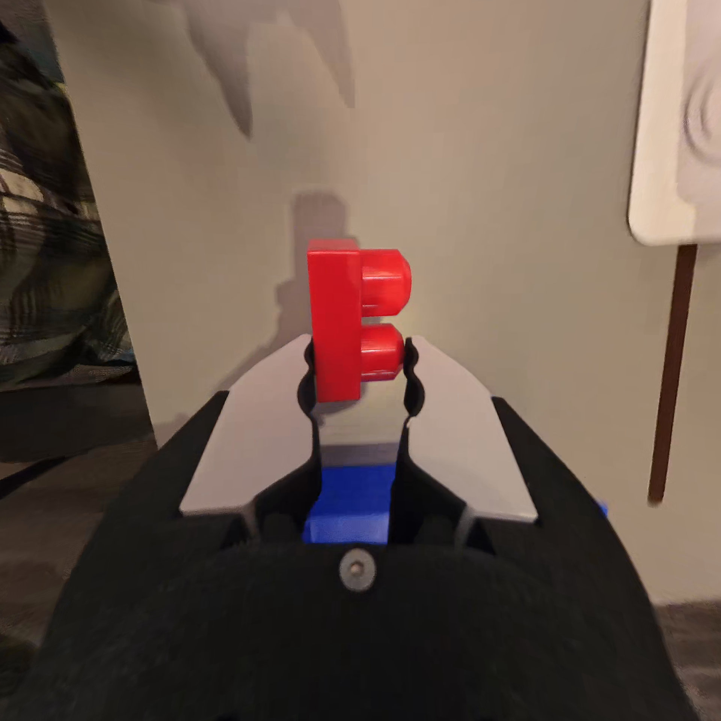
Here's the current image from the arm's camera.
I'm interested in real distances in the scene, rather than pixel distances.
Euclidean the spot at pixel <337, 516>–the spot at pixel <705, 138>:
487 mm
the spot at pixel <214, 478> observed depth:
67 mm
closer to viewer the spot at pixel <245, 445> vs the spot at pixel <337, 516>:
the spot at pixel <245, 445>
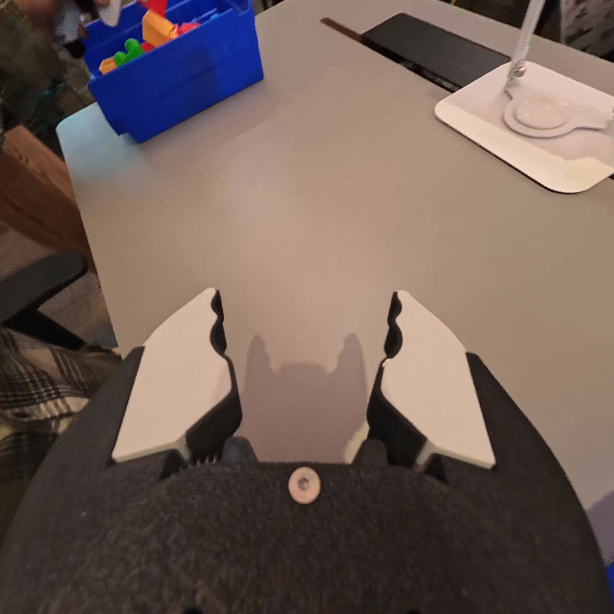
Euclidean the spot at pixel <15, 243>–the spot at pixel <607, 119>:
2539 mm
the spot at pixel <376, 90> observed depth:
419 mm
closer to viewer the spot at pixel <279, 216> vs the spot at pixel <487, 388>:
the spot at pixel <487, 388>
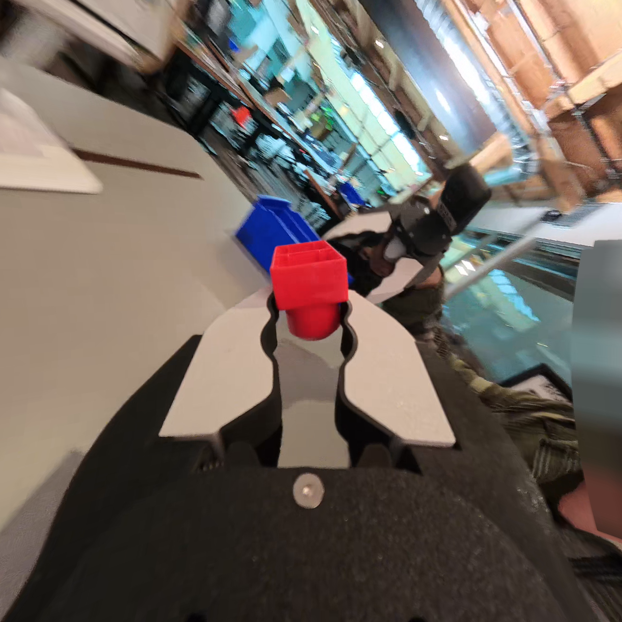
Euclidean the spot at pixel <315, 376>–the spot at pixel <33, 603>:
454 mm
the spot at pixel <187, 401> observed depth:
70 mm
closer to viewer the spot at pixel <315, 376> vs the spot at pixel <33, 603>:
the spot at pixel <33, 603>
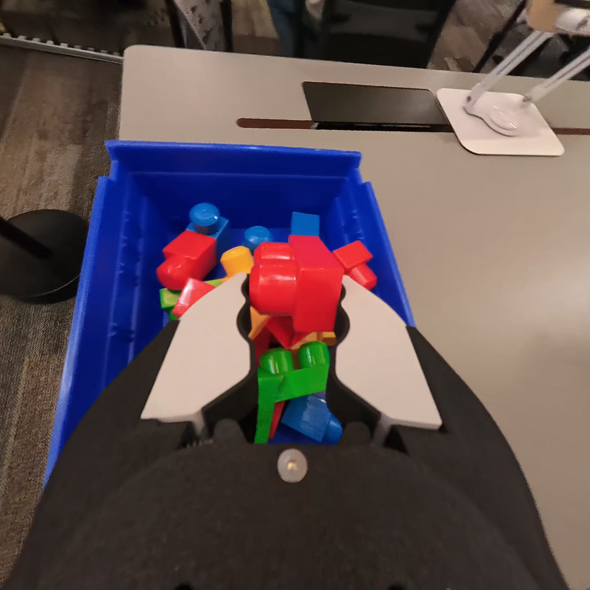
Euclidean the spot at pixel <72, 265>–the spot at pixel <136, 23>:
1713 mm
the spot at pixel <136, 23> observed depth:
1549 mm
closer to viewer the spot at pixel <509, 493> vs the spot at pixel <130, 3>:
the spot at pixel <509, 493>
